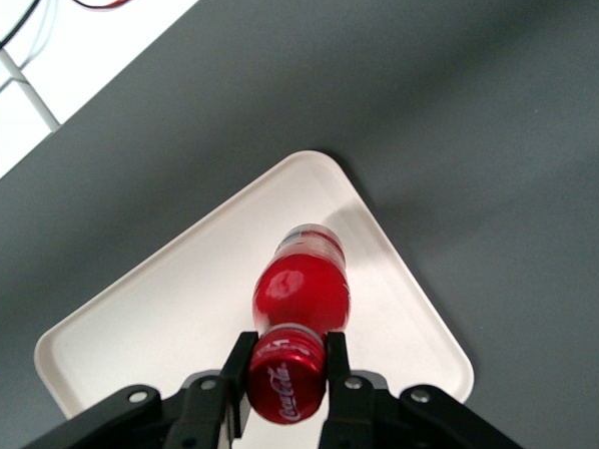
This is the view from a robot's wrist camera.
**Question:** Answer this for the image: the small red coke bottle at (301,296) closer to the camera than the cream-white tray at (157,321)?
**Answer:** yep

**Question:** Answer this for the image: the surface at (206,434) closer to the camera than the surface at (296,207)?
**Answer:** yep

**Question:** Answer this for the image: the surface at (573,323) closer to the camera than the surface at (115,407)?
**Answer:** nope

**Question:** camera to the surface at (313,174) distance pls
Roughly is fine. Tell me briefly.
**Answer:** The estimated depth of the surface at (313,174) from the camera is 34 centimeters.

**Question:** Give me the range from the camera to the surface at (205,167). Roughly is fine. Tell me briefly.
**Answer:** From where the picture was taken, the surface at (205,167) is about 36 centimeters away.

